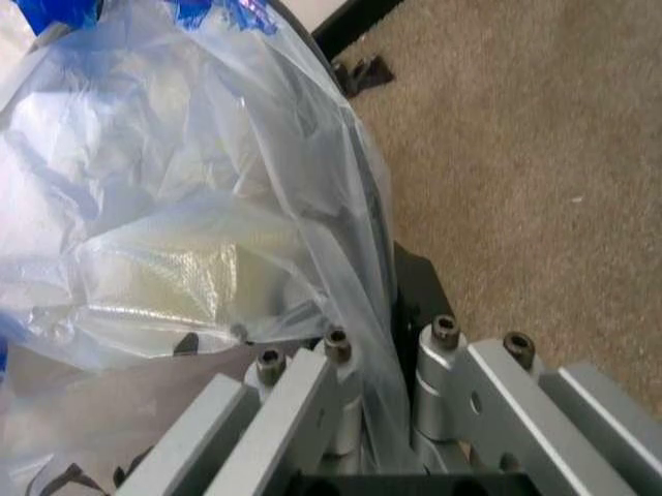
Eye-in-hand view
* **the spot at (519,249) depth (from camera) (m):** 0.352
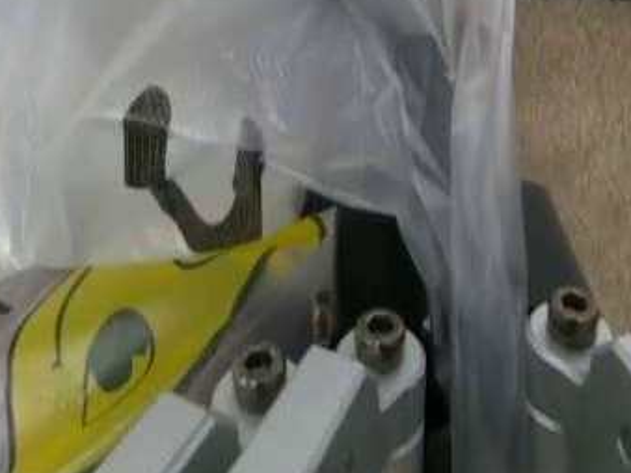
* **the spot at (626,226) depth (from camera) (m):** 0.437
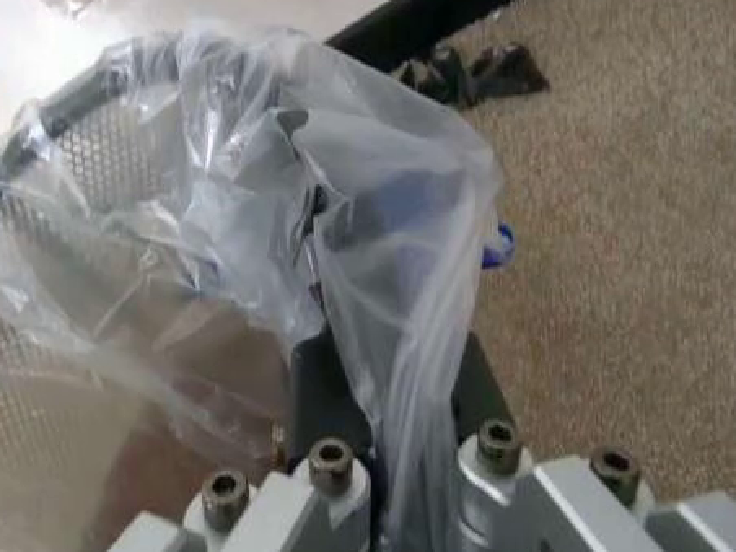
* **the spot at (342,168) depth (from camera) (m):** 0.116
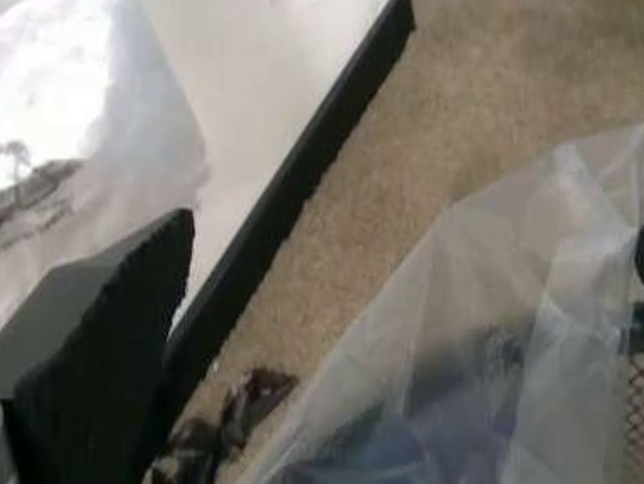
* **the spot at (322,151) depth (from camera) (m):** 0.566
